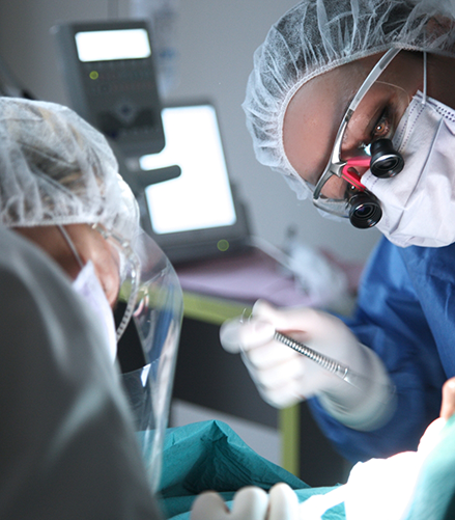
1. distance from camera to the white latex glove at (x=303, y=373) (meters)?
around 1.115 meters
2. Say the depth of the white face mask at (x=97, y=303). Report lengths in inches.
around 30.2 inches
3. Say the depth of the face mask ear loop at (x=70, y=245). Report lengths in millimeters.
around 766 millimeters
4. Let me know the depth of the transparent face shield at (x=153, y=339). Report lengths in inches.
around 35.5 inches
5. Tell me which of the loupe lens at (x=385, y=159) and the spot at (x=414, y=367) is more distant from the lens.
the spot at (x=414, y=367)
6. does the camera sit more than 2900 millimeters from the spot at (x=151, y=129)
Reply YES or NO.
NO
